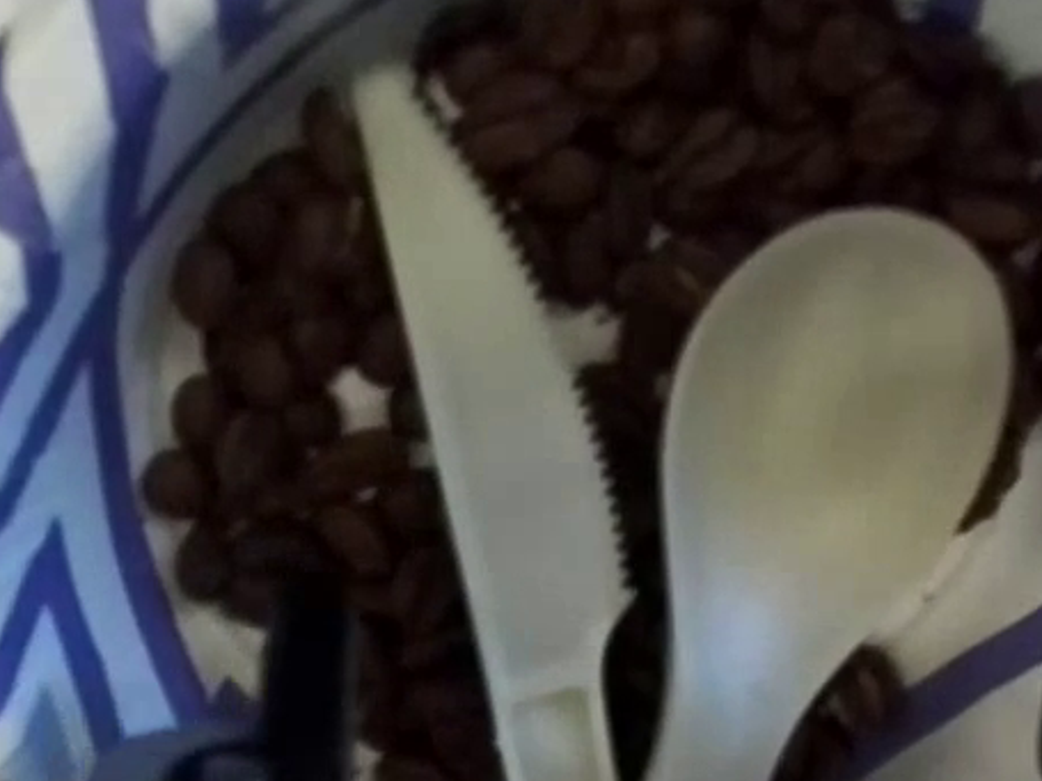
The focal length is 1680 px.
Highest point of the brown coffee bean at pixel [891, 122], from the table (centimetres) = 1.6
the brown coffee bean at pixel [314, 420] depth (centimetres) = 18.0
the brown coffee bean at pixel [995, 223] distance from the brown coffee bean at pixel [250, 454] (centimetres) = 8.0
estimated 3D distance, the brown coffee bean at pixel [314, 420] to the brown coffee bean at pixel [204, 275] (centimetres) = 2.1
